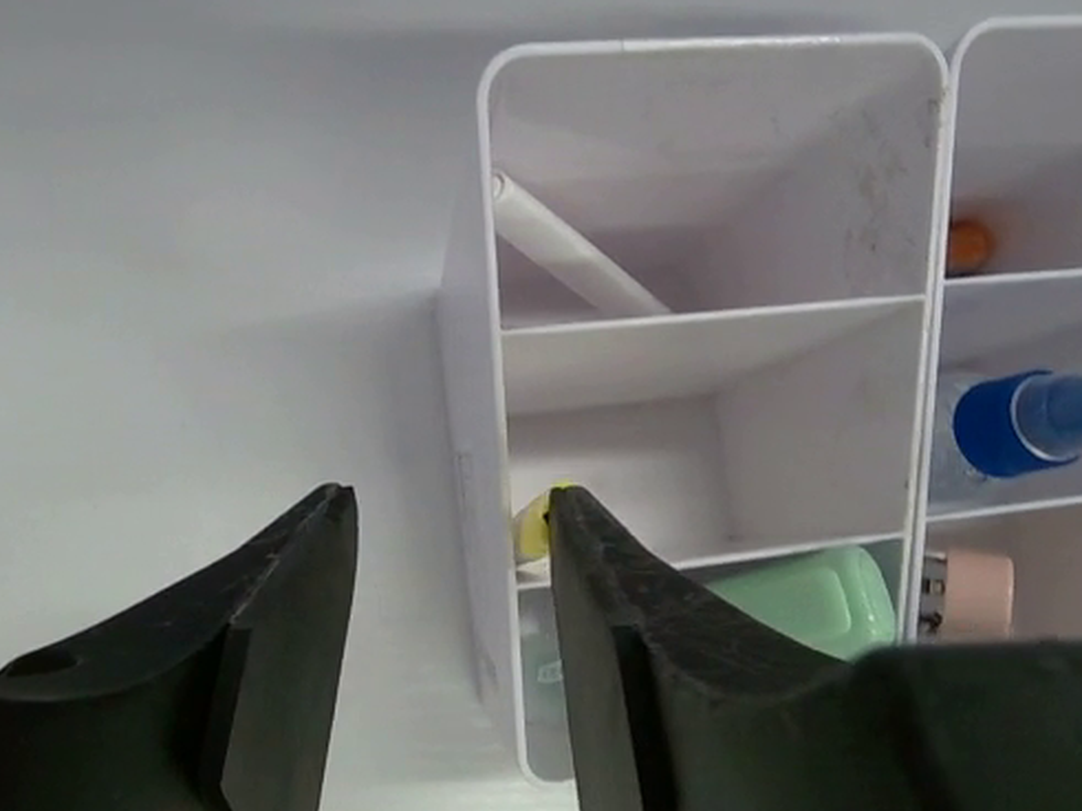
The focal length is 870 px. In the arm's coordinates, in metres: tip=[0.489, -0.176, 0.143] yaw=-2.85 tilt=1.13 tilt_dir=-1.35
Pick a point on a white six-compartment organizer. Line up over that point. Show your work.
White six-compartment organizer: pixel (772, 184)
Going straight down, the gripper lands at: (407, 550)
Offset right in the picture ≈ 0.089 m
Offset up in the picture ≈ 0.088 m
Picture right, in the arm's axes = (cos(yaw), sin(yaw)) = (cos(-2.85), sin(-2.85)) = (-0.958, -0.287)
Picture up, in the arm's axes = (-sin(yaw), cos(yaw)) = (0.287, -0.958)
Move = offset right · picture right + offset up · picture up = 0.089 · (-0.958, -0.287) + 0.088 · (0.287, -0.958) = (-0.060, -0.110) m
New position = tip + move = (0.489, -0.176) + (-0.060, -0.110) = (0.429, -0.286) m
Distance to move = √((-0.060)² + (-0.110)²) = 0.125 m
Lined up to begin with (within 0.02 m)? 0.125 ≥ 0.02, so no
